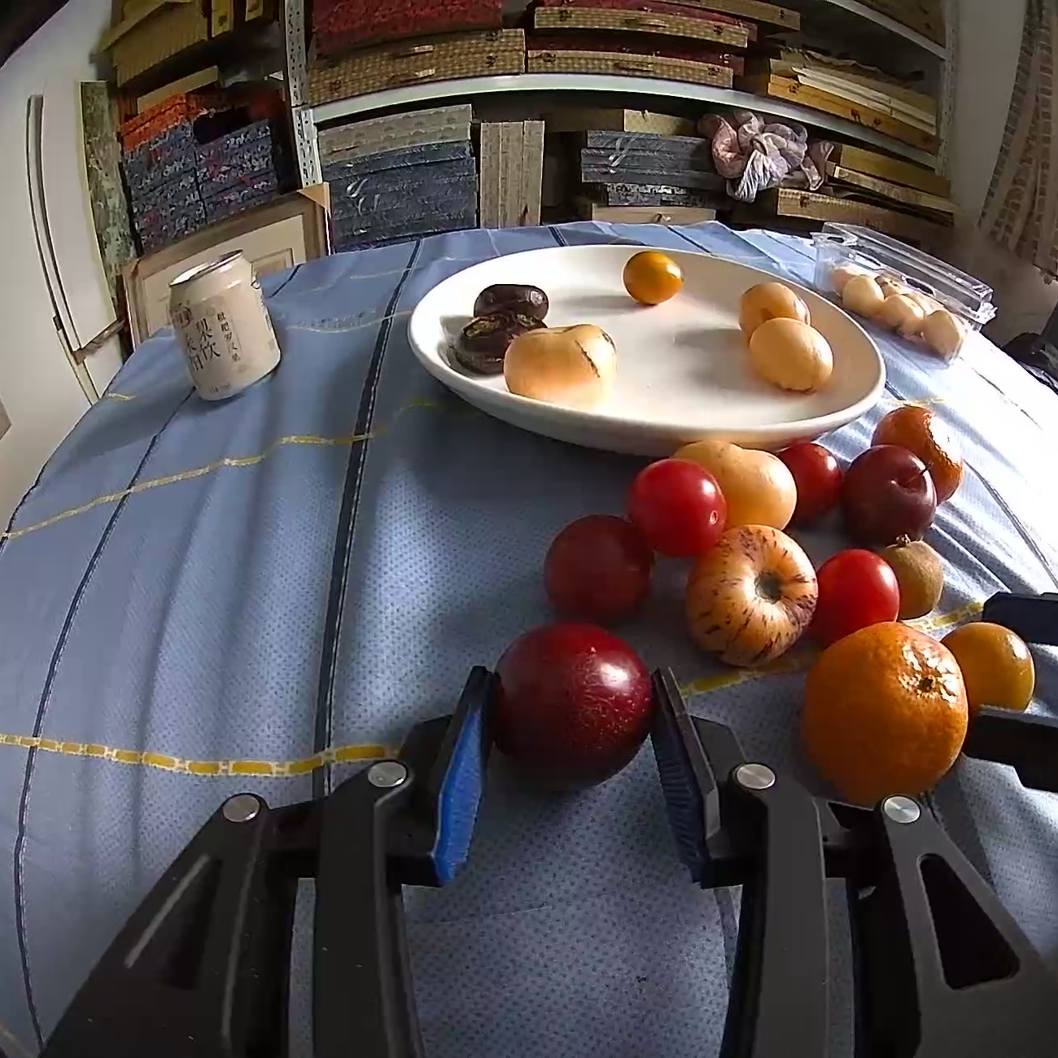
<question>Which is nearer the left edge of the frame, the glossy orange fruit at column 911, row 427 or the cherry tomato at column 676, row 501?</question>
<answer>The cherry tomato</answer>
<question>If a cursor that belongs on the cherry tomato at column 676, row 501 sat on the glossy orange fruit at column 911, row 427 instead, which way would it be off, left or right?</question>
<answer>Right</answer>
